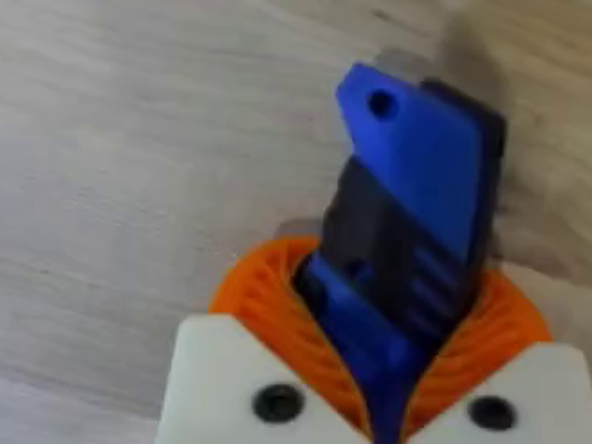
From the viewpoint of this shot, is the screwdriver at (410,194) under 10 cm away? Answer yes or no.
No
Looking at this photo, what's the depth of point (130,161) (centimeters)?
21.2
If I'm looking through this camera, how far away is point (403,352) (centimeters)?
17.4
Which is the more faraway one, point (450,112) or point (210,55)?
point (210,55)
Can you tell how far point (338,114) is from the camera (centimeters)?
20.0
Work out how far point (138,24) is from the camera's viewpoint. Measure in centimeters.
20.0
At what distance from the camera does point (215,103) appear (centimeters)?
20.4
